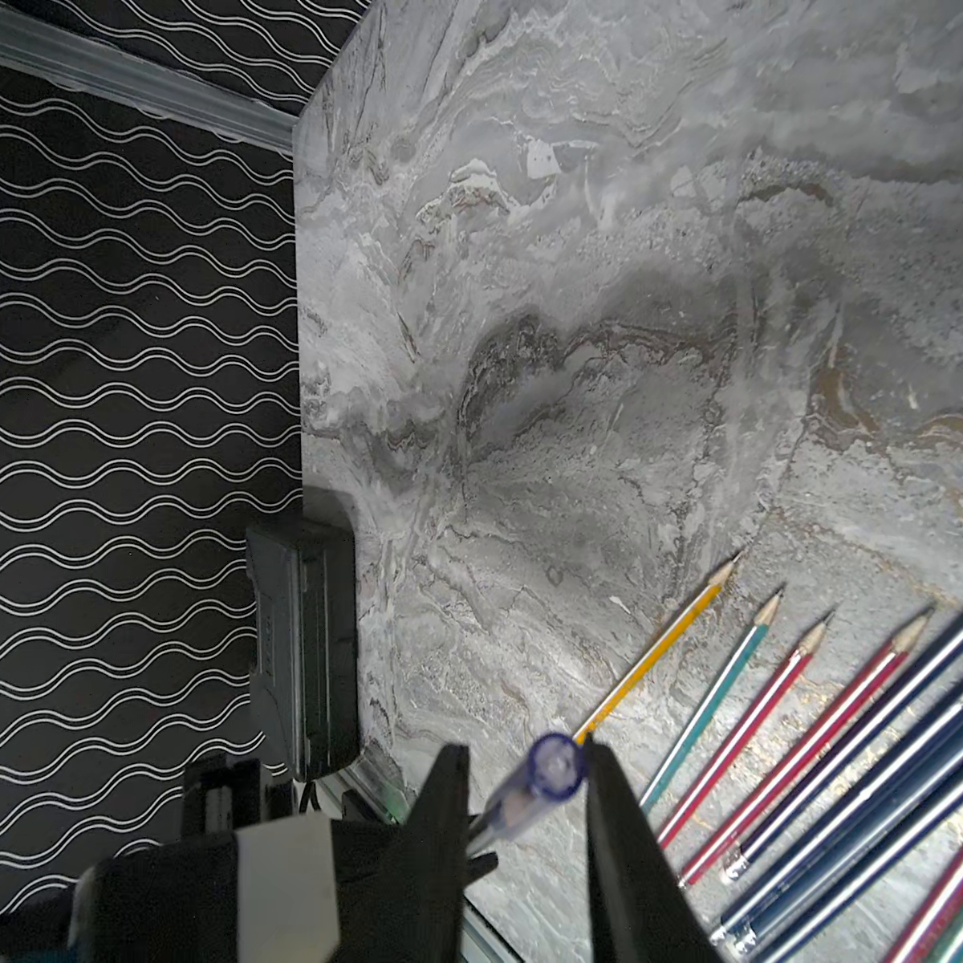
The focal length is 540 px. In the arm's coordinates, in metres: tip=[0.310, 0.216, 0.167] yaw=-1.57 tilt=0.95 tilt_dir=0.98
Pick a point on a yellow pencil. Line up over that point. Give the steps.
Yellow pencil: pixel (678, 627)
Spot straight below the gripper: (865, 622)
Offset right in the picture ≈ -0.077 m
Offset up in the picture ≈ -0.016 m
Picture right, in the arm's axes = (cos(yaw), sin(yaw)) = (cos(-1.57), sin(-1.57)) = (0.001, -1.000)
Picture up, in the arm's axes = (-sin(yaw), cos(yaw)) = (1.000, 0.001)
Move = offset right · picture right + offset up · picture up = -0.077 · (0.001, -1.000) + (-0.016) · (1.000, 0.001) = (-0.016, 0.077) m
New position = tip + move = (0.310, 0.216) + (-0.016, 0.077) = (0.294, 0.293) m
Length of the move = √((-0.016)² + 0.077²) = 0.079 m
Already lined up (within 0.02 m)? 0.079 ≥ 0.02, so no
